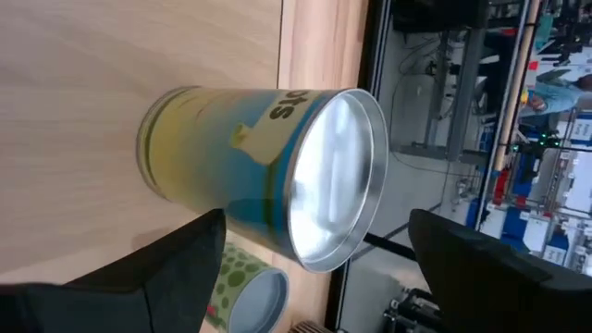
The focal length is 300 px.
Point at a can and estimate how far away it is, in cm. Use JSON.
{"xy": [270, 154], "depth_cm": 10.1}
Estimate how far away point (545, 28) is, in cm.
264.7
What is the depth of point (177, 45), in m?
0.16
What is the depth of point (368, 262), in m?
2.86
